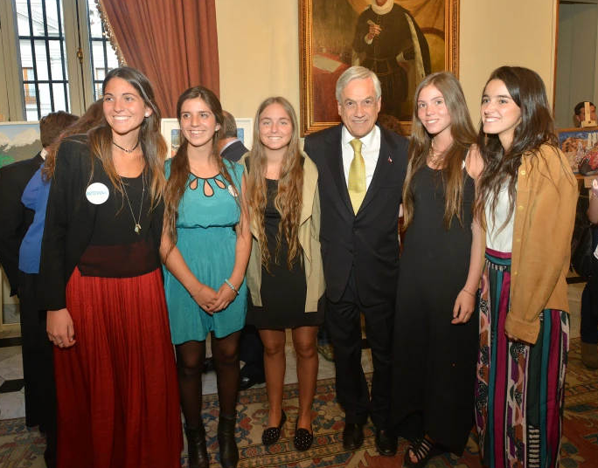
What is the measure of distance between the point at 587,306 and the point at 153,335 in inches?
126

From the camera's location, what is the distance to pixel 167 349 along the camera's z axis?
2.04 metres

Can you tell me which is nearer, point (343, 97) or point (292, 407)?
point (343, 97)

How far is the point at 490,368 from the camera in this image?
1.96 m

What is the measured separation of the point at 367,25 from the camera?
468cm

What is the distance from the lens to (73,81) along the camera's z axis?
15.1 feet

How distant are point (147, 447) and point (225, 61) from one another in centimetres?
366

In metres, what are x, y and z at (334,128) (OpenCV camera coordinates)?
(0.20, -0.59, 2.43)

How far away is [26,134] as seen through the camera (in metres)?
3.98

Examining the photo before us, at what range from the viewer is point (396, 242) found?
2317 mm

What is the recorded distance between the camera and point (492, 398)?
1.94 metres

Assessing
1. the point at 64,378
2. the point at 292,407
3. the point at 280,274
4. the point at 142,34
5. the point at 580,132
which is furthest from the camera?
the point at 580,132

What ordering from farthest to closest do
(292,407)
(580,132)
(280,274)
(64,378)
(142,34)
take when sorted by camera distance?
(580,132), (142,34), (292,407), (280,274), (64,378)

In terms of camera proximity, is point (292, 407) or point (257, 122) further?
point (292, 407)

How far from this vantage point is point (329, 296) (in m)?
2.30

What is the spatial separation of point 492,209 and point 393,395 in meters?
1.11

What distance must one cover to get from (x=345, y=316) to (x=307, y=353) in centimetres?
30

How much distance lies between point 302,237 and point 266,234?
19 centimetres

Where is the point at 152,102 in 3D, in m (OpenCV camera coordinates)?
(-0.65, -0.59, 1.94)

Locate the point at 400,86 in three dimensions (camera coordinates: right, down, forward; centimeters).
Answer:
(114, -166, 489)

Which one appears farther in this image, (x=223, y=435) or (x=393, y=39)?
(x=393, y=39)

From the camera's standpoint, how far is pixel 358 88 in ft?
7.25

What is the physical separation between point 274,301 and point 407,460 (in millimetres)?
1096
